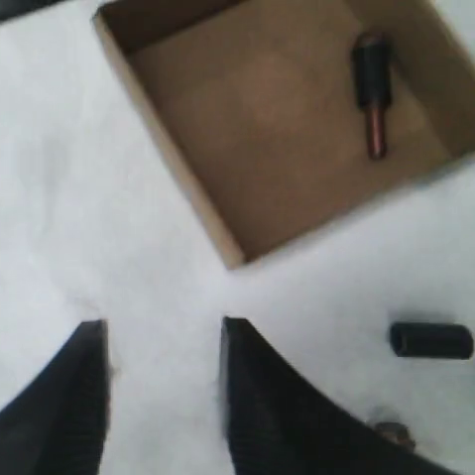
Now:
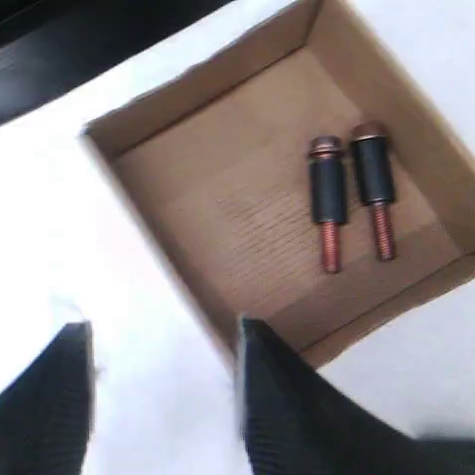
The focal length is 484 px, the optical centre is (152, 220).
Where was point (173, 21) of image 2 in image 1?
out of view
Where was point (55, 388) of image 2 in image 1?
on the gripper
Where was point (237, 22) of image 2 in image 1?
out of view
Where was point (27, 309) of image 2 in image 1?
out of view
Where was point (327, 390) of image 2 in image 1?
on the gripper
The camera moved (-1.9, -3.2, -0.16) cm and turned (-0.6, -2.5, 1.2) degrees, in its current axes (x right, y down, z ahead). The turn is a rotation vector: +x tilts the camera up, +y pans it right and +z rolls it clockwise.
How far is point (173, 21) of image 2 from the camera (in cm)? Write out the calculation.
Match in image 1: out of view, so can't triangulate
Estimated depth ≈ 30.6 cm
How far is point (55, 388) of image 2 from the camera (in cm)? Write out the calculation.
Match in image 1: it moves with the camera, so can't triangulate
Estimated depth ≈ 8.4 cm
